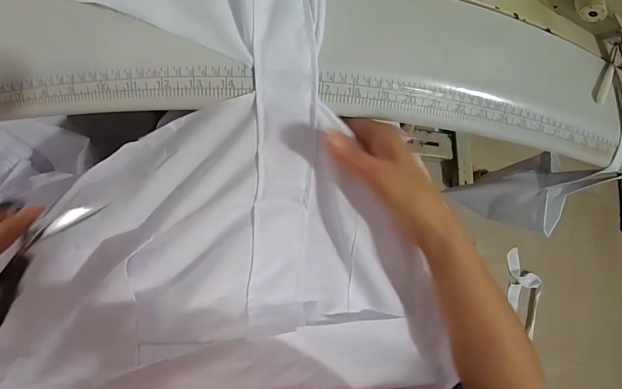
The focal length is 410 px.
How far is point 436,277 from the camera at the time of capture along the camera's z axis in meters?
0.329

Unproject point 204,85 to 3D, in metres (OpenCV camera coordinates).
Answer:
(-0.080, -0.089, 0.309)

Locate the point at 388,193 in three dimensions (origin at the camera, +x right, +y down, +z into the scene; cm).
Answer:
(6.1, -0.2, 31.1)

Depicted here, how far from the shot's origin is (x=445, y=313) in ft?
1.094

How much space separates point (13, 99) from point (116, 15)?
0.389 feet

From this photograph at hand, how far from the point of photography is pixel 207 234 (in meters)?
0.350

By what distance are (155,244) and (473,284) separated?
28.1 cm

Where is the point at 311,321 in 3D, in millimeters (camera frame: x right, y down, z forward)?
(3, 105, 332)

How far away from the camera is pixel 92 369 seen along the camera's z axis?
12.50 inches

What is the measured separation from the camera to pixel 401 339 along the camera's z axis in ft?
1.194

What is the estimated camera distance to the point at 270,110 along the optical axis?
323 millimetres

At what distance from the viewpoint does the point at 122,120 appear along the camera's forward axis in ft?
2.108

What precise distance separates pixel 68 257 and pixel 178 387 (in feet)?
0.605

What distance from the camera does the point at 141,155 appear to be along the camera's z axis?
337 millimetres

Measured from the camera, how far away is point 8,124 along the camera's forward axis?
0.524 m
